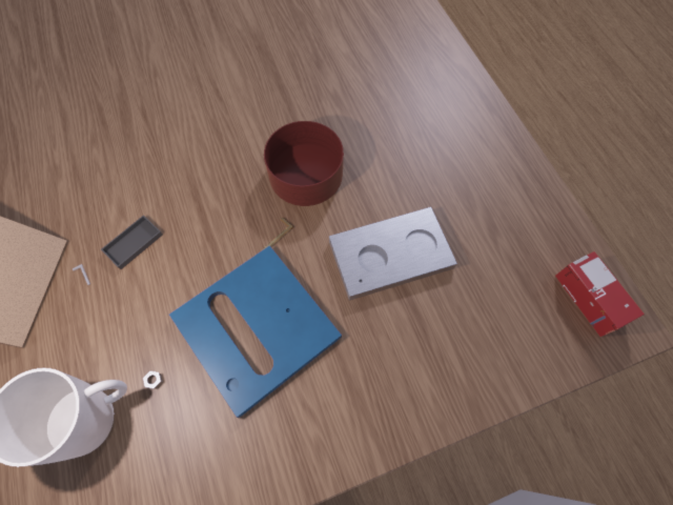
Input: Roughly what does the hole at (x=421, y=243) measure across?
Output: About 0.045m.
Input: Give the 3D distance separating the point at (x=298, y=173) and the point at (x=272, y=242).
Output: About 0.126m.
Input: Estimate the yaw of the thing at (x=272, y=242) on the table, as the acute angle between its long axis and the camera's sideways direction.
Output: About 46 deg.
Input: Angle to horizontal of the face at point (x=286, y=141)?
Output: About 89 deg.
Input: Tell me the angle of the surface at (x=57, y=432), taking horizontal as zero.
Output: About 0 deg.
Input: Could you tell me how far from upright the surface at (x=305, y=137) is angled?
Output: About 1 deg.
